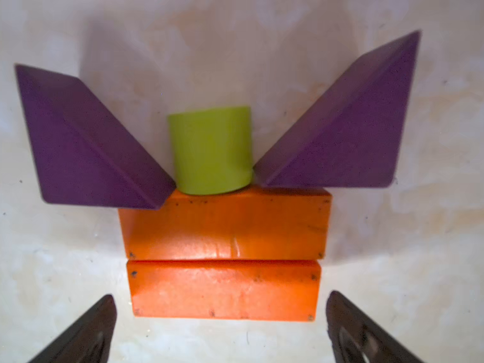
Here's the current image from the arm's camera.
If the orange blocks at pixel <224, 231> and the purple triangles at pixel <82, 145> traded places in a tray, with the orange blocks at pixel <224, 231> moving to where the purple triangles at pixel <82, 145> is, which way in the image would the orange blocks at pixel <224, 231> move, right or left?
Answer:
left
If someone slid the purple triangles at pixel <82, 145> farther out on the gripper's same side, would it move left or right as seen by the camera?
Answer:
left
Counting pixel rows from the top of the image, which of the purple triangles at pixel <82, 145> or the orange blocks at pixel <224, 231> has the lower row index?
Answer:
the purple triangles
